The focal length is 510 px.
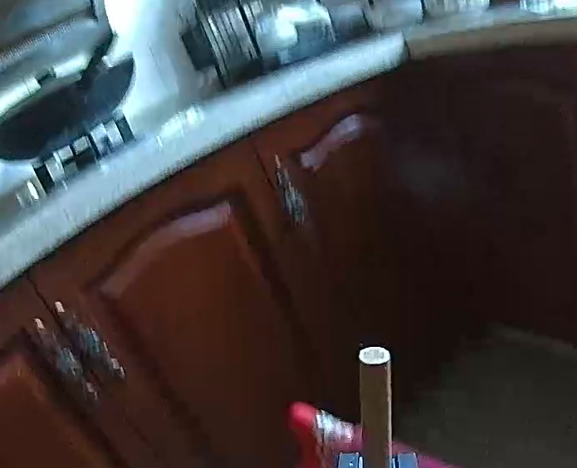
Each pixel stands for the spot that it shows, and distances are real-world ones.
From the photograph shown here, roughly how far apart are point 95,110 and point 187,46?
53.8cm

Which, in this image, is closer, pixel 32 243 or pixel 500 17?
pixel 32 243

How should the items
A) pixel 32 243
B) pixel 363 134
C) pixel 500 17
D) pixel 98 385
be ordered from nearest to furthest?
pixel 32 243 < pixel 98 385 < pixel 500 17 < pixel 363 134

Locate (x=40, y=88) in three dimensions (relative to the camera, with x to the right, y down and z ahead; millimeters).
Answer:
(-411, -256, 757)

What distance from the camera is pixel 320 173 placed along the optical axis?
907 millimetres

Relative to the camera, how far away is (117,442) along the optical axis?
2.373 feet

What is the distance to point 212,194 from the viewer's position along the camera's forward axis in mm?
791

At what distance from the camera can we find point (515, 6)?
0.98 metres

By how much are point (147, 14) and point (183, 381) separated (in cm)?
94.1

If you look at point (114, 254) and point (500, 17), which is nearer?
point (114, 254)

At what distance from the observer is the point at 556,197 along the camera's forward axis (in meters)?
0.86

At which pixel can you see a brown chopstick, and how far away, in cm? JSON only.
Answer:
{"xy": [375, 416], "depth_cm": 9.7}

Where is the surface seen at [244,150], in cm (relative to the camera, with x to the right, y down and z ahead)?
(-7.2, -13.4, 81.4)

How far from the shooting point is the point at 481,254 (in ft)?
3.57

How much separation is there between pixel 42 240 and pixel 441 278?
848mm

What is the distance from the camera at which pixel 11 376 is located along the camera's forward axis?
2.057 ft

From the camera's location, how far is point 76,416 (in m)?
0.69

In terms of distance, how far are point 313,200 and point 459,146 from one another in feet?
1.09
